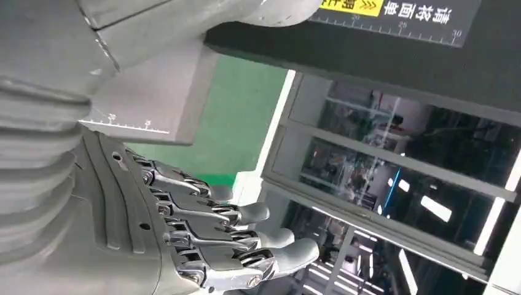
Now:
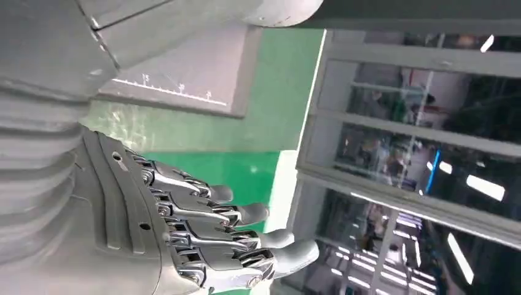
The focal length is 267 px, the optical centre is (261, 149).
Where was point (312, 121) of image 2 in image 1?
[282, 131]
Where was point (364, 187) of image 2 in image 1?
[325, 201]
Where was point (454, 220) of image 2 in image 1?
[404, 240]
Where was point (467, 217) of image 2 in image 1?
[417, 236]
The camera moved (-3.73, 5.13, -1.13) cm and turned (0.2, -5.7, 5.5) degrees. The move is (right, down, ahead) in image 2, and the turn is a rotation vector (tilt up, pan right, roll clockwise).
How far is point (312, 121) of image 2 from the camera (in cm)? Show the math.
In image 1: (282, 131)
Lens distortion: small
Corrected for the turn = (282, 131) rotated by (-0.2, 5.7, -5.5) degrees = (307, 128)
Disparity in y = 128 - 121 = 7 px, too small to triangulate
Estimated depth ≈ 219.5 cm
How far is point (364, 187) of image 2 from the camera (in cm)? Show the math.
In image 1: (325, 201)
Lens distortion: small
Corrected for the turn = (325, 201) rotated by (-0.2, 5.7, -5.5) degrees = (359, 196)
Disparity in y = 196 - 187 = 9 px, too small to triangulate
Estimated depth ≈ 206.6 cm
